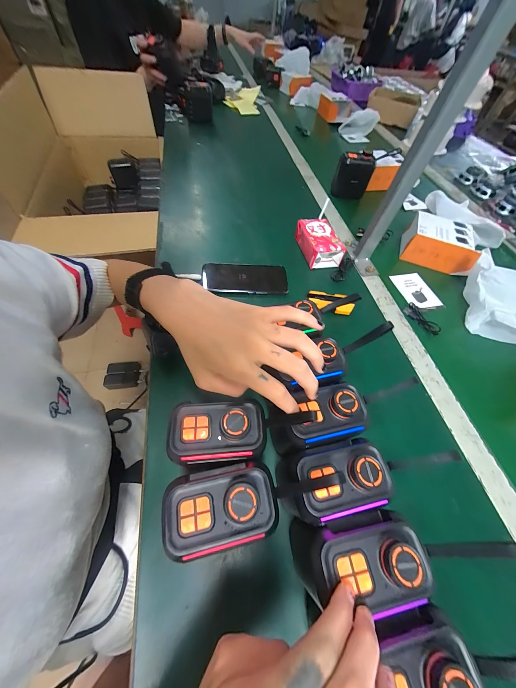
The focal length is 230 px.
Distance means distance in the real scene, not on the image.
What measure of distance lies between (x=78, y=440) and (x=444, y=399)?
0.455 metres

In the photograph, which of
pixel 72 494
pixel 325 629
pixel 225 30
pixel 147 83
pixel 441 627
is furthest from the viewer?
pixel 225 30

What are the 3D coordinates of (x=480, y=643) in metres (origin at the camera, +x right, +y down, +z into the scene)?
(0.223, 0.301, 0.233)

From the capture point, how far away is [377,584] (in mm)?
162

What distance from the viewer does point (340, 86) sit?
1195mm

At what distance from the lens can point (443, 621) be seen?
15.7 cm

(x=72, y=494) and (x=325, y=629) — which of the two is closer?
(x=325, y=629)

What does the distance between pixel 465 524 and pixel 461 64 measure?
0.530m

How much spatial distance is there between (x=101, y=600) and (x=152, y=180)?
3.611 ft

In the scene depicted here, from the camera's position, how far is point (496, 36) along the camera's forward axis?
0.811 ft

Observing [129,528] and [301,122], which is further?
[301,122]

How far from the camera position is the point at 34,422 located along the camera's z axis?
181 millimetres

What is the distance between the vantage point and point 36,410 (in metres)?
0.183

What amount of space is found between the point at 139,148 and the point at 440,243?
110.3 centimetres

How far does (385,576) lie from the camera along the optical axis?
0.541 feet

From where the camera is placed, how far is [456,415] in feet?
1.078

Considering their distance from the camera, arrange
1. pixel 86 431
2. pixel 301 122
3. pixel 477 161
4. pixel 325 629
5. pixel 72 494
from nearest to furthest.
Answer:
pixel 325 629 < pixel 72 494 < pixel 86 431 < pixel 477 161 < pixel 301 122

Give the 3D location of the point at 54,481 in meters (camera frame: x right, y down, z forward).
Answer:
(-0.164, 0.111, 0.188)

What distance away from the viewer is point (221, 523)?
17.1 cm

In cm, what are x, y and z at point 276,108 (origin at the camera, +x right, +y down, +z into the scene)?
(8.4, -105.4, 103.9)

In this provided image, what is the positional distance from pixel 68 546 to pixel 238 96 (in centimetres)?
156.5

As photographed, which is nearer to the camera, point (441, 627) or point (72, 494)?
point (441, 627)

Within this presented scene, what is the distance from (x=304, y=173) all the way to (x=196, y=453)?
2.696 ft
